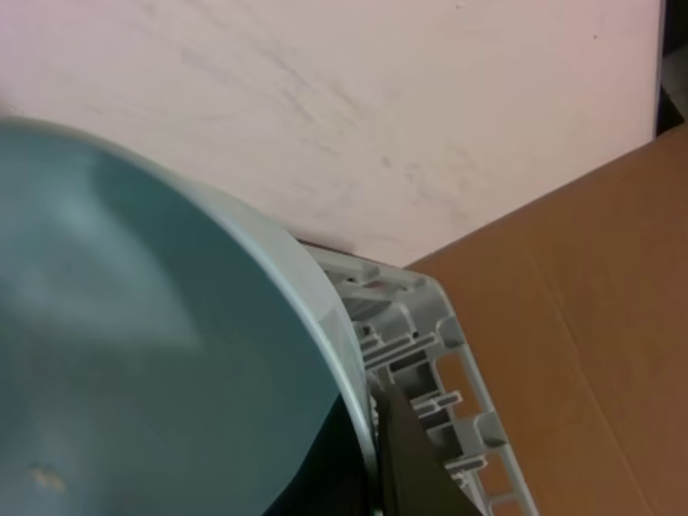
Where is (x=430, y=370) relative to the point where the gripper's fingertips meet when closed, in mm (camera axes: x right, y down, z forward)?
(82, 76, 358)

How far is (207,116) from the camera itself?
27.6 centimetres

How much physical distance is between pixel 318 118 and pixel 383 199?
153 millimetres

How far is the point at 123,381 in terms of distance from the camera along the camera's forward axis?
140mm

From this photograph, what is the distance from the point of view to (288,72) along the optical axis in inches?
10.41

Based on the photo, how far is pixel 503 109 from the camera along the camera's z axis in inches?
14.64

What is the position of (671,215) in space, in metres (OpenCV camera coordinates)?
(0.363, -0.047, 0.499)

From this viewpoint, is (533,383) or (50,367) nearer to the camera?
(50,367)

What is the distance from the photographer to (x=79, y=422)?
0.139 meters

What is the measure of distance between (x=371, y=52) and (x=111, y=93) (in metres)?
0.144

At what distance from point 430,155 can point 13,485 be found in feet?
1.147

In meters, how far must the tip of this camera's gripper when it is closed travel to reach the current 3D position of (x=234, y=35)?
0.207

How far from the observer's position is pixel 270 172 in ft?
1.143

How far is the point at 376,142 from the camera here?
35.7cm

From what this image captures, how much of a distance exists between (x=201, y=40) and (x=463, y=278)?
0.472m

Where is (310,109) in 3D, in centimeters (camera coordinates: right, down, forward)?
(-2.1, -9.5, 29.9)

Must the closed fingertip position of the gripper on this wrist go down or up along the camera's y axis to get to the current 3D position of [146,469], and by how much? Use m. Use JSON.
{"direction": "down", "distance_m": 0.029}

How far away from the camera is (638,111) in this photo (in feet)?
1.493

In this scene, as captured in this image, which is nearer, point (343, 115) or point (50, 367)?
point (50, 367)

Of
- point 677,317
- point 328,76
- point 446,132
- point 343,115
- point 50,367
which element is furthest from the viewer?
point 677,317

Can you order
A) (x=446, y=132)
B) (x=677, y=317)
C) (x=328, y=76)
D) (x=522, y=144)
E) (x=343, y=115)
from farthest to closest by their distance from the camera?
(x=677, y=317) > (x=522, y=144) > (x=446, y=132) > (x=343, y=115) > (x=328, y=76)

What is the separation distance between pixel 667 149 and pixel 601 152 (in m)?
0.077

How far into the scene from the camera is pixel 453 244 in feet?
2.070

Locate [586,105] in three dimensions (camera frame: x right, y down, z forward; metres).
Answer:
(0.219, -0.138, 0.409)

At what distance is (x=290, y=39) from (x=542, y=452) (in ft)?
1.699

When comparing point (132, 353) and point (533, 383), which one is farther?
point (533, 383)

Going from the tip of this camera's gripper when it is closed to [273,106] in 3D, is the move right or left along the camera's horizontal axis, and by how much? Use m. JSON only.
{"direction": "left", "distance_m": 0.046}
